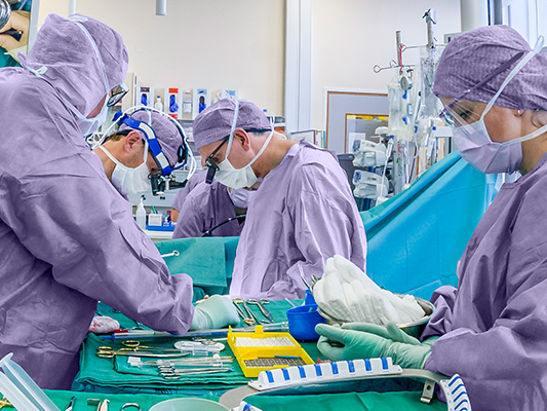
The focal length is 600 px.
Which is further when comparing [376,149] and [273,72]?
[273,72]

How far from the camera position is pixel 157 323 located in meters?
1.49

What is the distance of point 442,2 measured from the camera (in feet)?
22.8

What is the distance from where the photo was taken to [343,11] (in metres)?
6.68

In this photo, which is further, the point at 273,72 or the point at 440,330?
the point at 273,72

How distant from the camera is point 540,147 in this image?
1.38m

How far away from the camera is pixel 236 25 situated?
6386 millimetres

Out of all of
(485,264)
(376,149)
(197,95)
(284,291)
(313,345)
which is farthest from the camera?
(197,95)

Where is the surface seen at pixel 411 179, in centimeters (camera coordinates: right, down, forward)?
(94, -18, 407)

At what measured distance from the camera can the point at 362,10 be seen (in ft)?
22.0

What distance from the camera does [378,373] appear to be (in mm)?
1096

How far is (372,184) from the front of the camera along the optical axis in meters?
4.21

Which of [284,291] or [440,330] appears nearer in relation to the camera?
[440,330]

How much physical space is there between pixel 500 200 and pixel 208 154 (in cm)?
163

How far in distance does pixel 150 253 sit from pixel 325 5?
5.70 m

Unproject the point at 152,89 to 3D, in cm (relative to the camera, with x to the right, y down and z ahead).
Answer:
(-124, -118, 615)

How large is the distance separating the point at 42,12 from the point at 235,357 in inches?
223

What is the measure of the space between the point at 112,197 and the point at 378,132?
3.37 meters

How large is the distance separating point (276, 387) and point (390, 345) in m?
0.37

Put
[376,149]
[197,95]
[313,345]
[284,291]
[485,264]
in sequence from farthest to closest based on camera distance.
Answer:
[197,95]
[376,149]
[284,291]
[313,345]
[485,264]

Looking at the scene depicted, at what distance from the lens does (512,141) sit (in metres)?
1.40

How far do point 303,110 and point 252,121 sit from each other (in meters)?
3.93

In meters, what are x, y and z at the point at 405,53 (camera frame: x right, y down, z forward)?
(1.53, -1.75, 6.89)
